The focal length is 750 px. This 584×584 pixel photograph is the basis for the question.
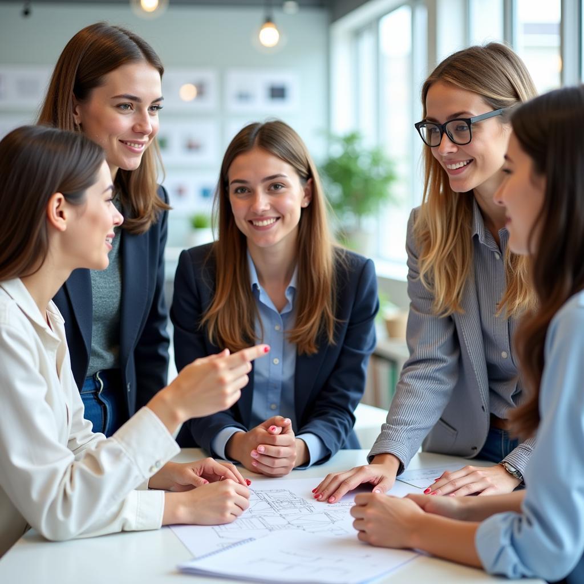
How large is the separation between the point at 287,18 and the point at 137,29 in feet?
5.08

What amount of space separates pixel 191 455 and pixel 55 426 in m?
0.67

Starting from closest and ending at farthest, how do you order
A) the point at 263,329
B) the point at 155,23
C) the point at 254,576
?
1. the point at 254,576
2. the point at 263,329
3. the point at 155,23

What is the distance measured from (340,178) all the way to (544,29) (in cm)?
238

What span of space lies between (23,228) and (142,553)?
64 cm

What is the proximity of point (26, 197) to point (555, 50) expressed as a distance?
3.87 metres

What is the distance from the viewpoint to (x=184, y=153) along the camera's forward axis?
7.78 metres

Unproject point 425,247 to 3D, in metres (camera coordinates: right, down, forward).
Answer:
(0.36, -0.12, 2.00)

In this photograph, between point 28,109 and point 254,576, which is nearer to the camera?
point 254,576

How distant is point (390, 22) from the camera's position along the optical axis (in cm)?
682

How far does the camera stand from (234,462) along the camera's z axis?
191 cm

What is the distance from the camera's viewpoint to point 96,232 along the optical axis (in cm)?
152

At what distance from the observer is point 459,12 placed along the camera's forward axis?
5301mm

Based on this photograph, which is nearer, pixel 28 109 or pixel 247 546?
pixel 247 546

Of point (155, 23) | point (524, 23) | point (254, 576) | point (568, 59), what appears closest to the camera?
point (254, 576)

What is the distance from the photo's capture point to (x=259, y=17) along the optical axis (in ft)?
25.3

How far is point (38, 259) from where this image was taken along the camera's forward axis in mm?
1452

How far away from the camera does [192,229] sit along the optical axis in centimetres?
777

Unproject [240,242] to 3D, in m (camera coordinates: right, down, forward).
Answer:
(-0.16, -0.16, 2.35)

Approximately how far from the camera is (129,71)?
2066mm

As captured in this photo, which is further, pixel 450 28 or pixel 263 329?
pixel 450 28

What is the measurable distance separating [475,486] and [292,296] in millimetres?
854

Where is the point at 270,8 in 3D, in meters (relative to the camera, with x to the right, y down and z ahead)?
(-0.22, -2.90, 7.64)
